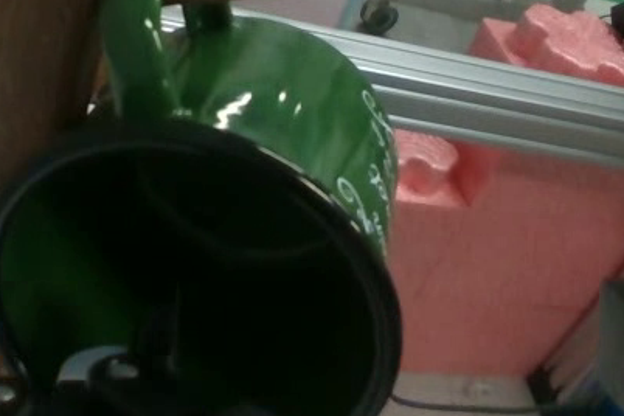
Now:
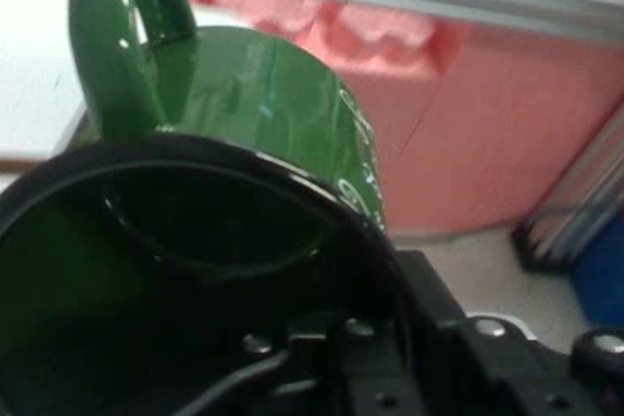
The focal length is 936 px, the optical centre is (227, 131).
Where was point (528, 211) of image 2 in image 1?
[548, 353]
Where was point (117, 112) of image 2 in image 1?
moved
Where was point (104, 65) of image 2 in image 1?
moved
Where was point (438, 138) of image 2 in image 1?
[459, 272]
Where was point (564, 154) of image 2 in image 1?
[588, 289]
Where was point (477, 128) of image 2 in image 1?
[500, 261]
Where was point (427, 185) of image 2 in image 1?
[444, 322]
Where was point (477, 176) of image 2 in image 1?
[497, 312]
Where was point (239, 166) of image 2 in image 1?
moved
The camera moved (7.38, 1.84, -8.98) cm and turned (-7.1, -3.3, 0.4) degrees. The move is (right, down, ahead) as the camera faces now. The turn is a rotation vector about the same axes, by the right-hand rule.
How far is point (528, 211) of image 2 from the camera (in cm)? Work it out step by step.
Same point in image 1: (548, 353)
Lens distortion: small
Corrected for the turn = (548, 353) rotated by (7.1, 3.3, -0.4) degrees = (603, 234)
Disparity in x = 603 - 528 = 75 px
Pixels from centre = 603 - 227 = 376 px
Depth = (focal length · move right - pixels from centre · move ahead) / disparity = (936 · 7.38 - 376 · (-8.98)) / 75 = (6907.68 - (-3376.48)) / 75 = 10284.16 / 75 = 137.1 cm
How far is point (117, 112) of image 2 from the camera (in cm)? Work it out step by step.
Same point in image 1: it moved, so can't triangulate
Estimated depth ≈ 15.0 cm
